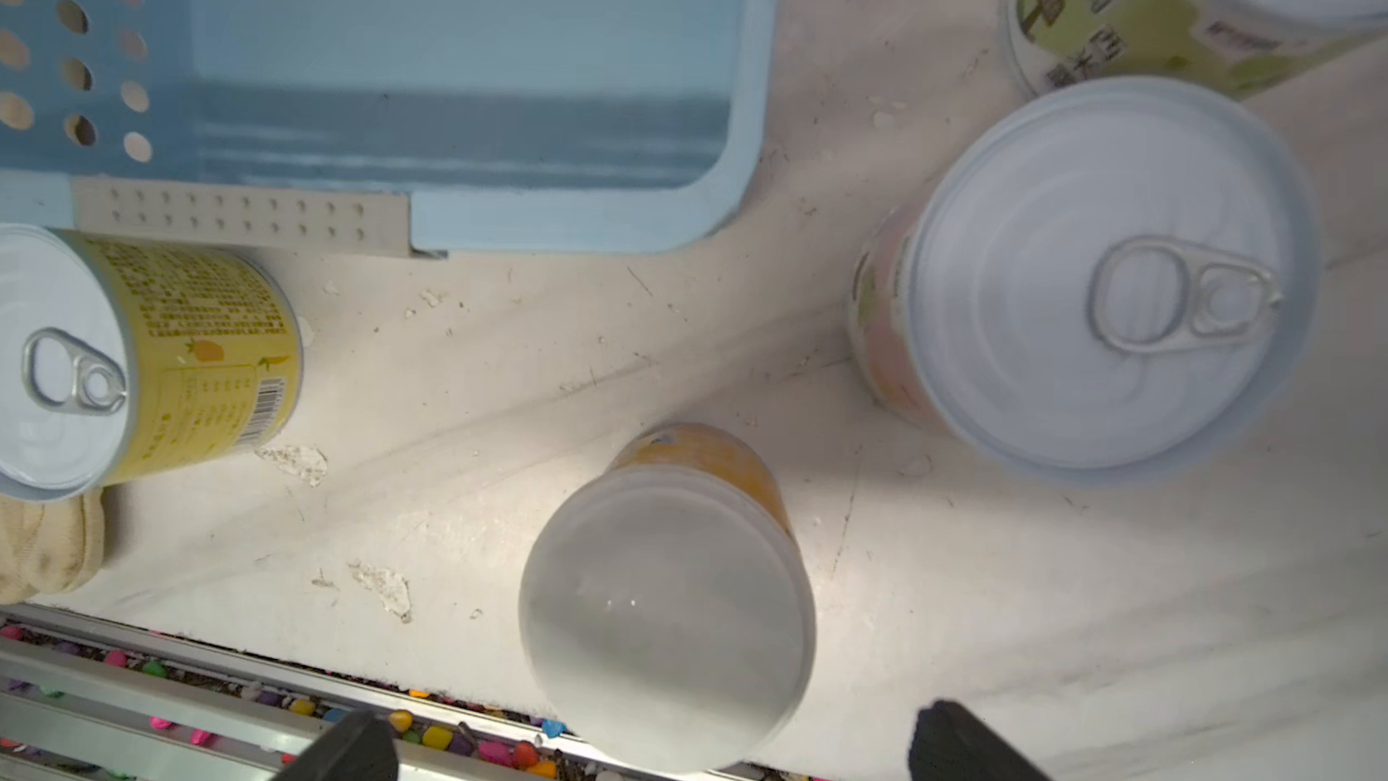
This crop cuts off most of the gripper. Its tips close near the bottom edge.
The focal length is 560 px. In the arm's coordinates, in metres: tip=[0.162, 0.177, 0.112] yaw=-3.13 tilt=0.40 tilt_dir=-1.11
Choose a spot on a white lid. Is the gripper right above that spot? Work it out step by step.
White lid: pixel (664, 603)
Where the gripper would land: (672, 654)
Error right in the picture ≈ -0.002 m
Error up in the picture ≈ 0.011 m
Picture right, in the arm's axes = (cos(yaw), sin(yaw)) = (cos(-3.13), sin(-3.13)) = (-1.000, -0.012)
Picture up, in the arm's axes = (-sin(yaw), cos(yaw)) = (0.012, -1.000)
Move = error right × picture right + error up × picture up = -0.002 × (-1.000, -0.012) + 0.011 × (0.012, -1.000) = (0.002, -0.011) m
New position = tip + move = (0.162, 0.177) + (0.002, -0.011) = (0.164, 0.166) m
Distance to move = √(0.002² + (-0.011)²) = 0.011 m
Lined up (within 0.02 m)? 0.011 < 0.02, so yes
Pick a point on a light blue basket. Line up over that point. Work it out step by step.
Light blue basket: pixel (515, 88)
Where the gripper would land: (672, 654)
Error right in the picture ≈ -0.064 m
Error up in the picture ≈ 0.142 m
Picture right, in the arm's axes = (cos(yaw), sin(yaw)) = (cos(-3.13), sin(-3.13)) = (-1.000, -0.012)
Picture up, in the arm's axes = (-sin(yaw), cos(yaw)) = (0.012, -1.000)
Move = error right × picture right + error up × picture up = -0.064 × (-1.000, -0.012) + 0.142 × (0.012, -1.000) = (0.066, -0.141) m
New position = tip + move = (0.162, 0.177) + (0.066, -0.141) = (0.228, 0.036) m
Distance to move = √(0.066² + (-0.141)²) = 0.156 m
Lined up already (within 0.02 m)? 0.156 ≥ 0.02, so no
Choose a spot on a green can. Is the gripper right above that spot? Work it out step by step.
Green can: pixel (1217, 8)
Where the gripper would land: (672, 654)
Error right in the picture ≈ 0.102 m
Error up in the picture ≈ 0.124 m
Picture right, in the arm's axes = (cos(yaw), sin(yaw)) = (cos(-3.13), sin(-3.13)) = (-1.000, -0.012)
Picture up, in the arm's axes = (-sin(yaw), cos(yaw)) = (0.012, -1.000)
Move = error right × picture right + error up × picture up = 0.102 × (-1.000, -0.012) + 0.124 × (0.012, -1.000) = (-0.101, -0.125) m
New position = tip + move = (0.162, 0.177) + (-0.101, -0.125) = (0.061, 0.052) m
Distance to move = √((-0.101)² + (-0.125)²) = 0.161 m
Lined up (within 0.02 m)? 0.161 ≥ 0.02, so no
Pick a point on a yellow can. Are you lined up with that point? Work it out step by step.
Yellow can: pixel (105, 361)
Where the gripper would land: (672, 654)
Error right in the picture ≈ -0.159 m
Error up in the picture ≈ 0.058 m
Picture right, in the arm's axes = (cos(yaw), sin(yaw)) = (cos(-3.13), sin(-3.13)) = (-1.000, -0.012)
Picture up, in the arm's axes = (-sin(yaw), cos(yaw)) = (0.012, -1.000)
Move = error right × picture right + error up × picture up = -0.159 × (-1.000, -0.012) + 0.058 × (0.012, -1.000) = (0.160, -0.056) m
New position = tip + move = (0.162, 0.177) + (0.160, -0.056) = (0.322, 0.121) m
Distance to move = √(0.160² + (-0.056)²) = 0.170 m
Lined up (within 0.02 m)? 0.170 ≥ 0.02, so no
